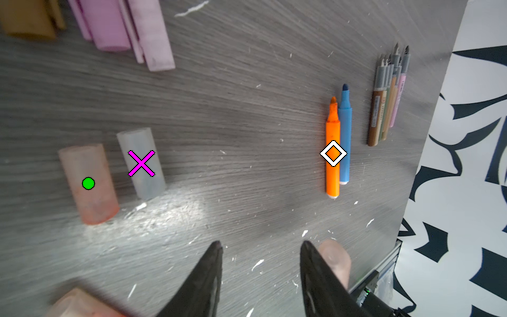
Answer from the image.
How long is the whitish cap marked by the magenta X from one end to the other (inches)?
roughly 1.5 inches

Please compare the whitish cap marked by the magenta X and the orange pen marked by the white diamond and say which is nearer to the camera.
the whitish cap

